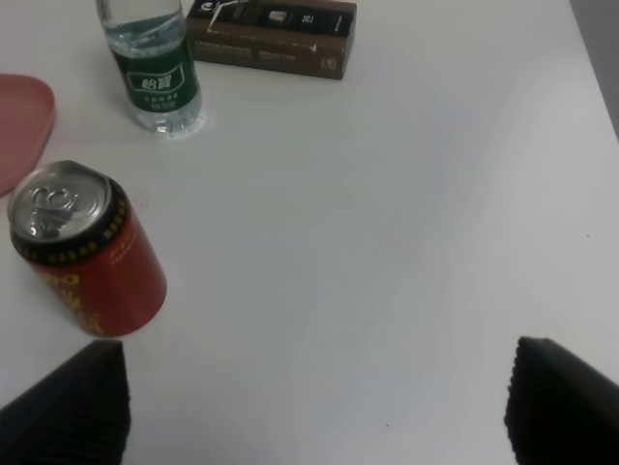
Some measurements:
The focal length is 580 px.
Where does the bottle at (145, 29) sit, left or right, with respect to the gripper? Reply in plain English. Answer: In this image, the bottle at (145, 29) sits on the gripper's left.
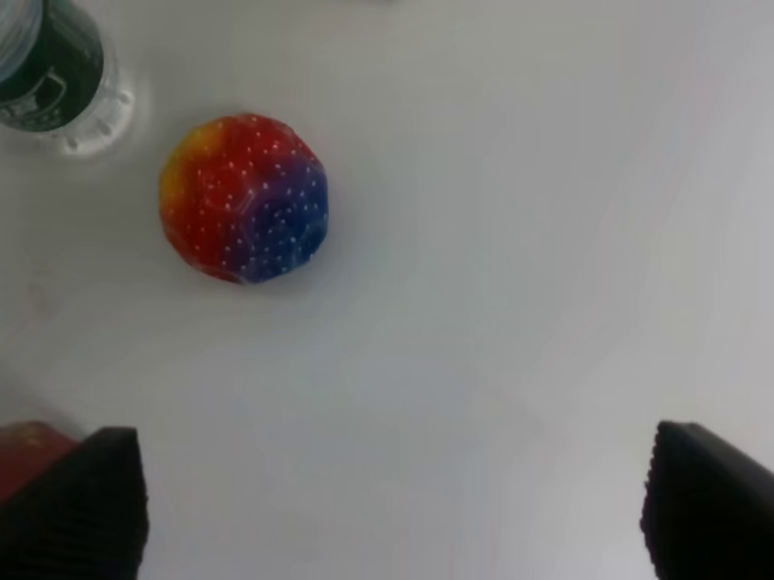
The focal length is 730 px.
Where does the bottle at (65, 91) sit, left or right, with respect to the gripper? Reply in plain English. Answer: In this image, the bottle at (65, 91) sits on the gripper's left.
